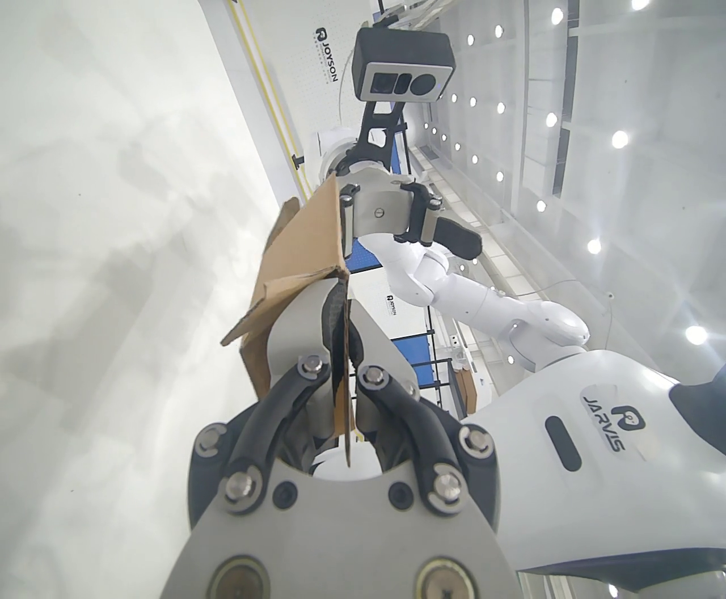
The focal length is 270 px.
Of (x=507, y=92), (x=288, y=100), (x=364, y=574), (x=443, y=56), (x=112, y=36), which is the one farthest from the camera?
(x=507, y=92)

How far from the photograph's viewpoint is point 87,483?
167mm

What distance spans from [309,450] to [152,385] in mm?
221

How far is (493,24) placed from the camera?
3981 mm

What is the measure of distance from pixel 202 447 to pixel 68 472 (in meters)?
0.182

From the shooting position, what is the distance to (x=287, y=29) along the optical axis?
213.4 cm

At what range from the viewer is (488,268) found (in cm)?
533.6

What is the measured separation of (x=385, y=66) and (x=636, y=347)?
15.863ft

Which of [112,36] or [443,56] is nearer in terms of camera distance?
[443,56]

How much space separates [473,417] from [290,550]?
498 mm

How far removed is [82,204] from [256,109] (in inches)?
99.97

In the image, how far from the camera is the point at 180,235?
30.2 centimetres

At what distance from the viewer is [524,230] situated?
4.694 m

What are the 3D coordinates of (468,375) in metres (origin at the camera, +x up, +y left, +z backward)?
(-0.510, -0.870, -1.918)

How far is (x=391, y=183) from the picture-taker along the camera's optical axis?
22.6 cm

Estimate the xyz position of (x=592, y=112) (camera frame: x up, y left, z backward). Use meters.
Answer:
(2.318, -2.979, -2.997)

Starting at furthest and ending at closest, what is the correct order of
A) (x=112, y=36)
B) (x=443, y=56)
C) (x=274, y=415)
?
(x=112, y=36) → (x=443, y=56) → (x=274, y=415)

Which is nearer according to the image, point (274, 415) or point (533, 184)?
point (274, 415)

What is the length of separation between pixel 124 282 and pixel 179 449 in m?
0.162

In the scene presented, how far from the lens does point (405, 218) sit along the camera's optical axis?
0.229m

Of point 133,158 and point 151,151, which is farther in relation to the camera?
point 151,151

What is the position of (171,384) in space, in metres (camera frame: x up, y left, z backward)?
(-0.078, 0.170, -0.257)

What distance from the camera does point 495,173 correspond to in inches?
205.65
